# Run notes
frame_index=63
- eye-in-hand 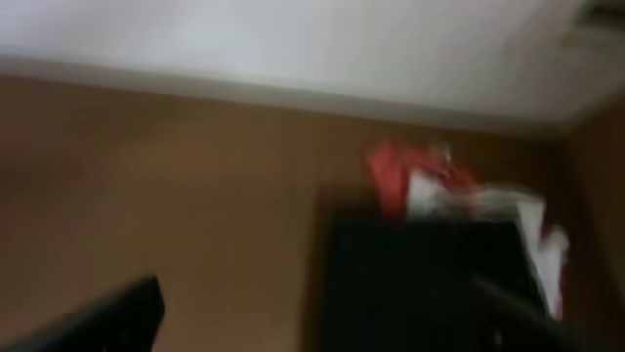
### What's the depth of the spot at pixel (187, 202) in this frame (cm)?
39.4 cm.

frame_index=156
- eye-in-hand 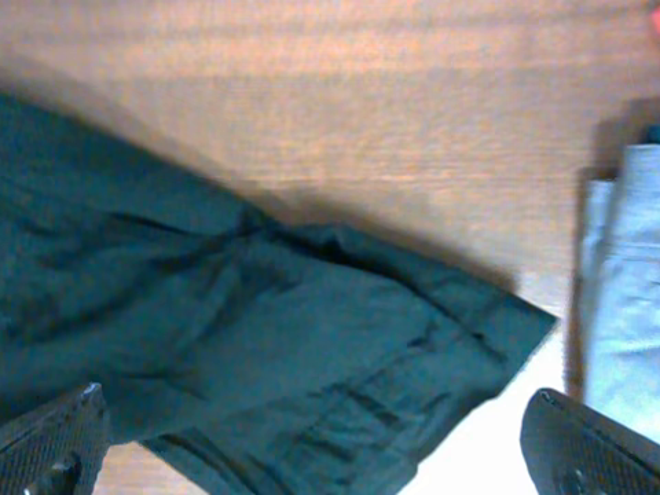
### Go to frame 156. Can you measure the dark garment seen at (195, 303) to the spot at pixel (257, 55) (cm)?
22.6 cm.

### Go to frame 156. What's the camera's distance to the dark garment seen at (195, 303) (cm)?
37.7 cm.

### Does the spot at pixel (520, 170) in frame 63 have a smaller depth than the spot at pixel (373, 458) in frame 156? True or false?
False.

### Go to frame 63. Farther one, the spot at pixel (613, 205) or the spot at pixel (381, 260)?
The spot at pixel (613, 205).

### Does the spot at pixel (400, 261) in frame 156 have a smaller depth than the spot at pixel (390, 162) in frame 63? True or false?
True.

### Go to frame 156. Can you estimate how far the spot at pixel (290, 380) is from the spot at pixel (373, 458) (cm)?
10.3 cm.

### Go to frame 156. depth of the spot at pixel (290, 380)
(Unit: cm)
36.2 cm.

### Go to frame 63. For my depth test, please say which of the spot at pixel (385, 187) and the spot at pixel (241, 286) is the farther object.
The spot at pixel (385, 187).

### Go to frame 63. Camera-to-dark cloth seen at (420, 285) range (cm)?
37.1 cm.

